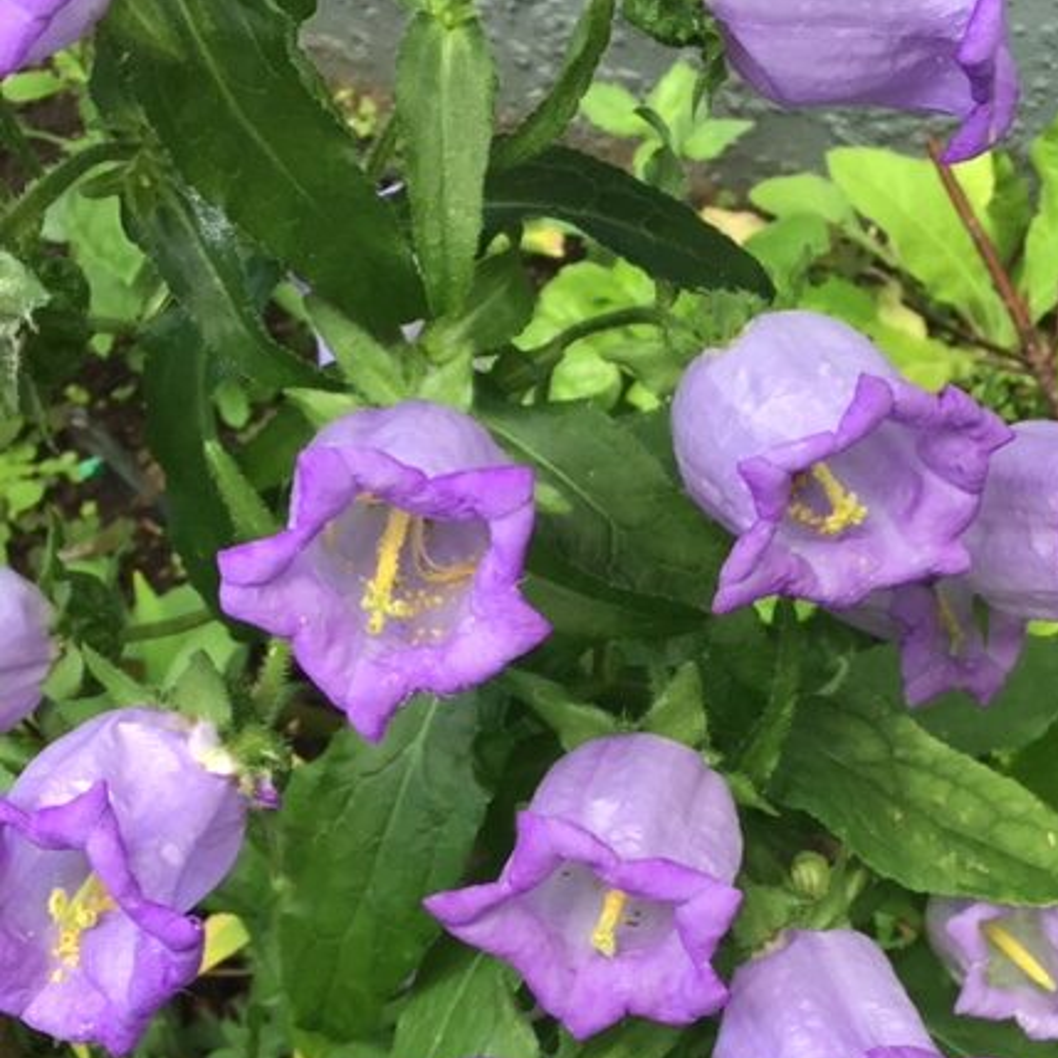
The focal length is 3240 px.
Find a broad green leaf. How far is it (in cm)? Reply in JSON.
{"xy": [928, 809], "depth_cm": 48.4}
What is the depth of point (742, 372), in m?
0.442
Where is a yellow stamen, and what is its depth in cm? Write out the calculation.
Location: (75, 920)
Edge pixels: (53, 980), (95, 876)
Apparent size = √((95 − 53)² + (980 − 876)²) = 112 px
Physical size ≈ 1.6 cm
Distance from the camera = focal length × physical size ÷ apparent size = 3240 × 1.6 ÷ 112 = 46.3 cm
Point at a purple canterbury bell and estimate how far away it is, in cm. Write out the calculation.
Location: (394, 562)
Edge pixels: (322, 688), (475, 423)
Apparent size = √((475 − 322)² + (688 − 423)²) = 306 px
Physical size ≈ 4.0 cm
Distance from the camera = focal length × physical size ÷ apparent size = 3240 × 4.0 ÷ 306 = 42.4 cm
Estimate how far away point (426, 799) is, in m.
0.505
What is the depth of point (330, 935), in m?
0.515
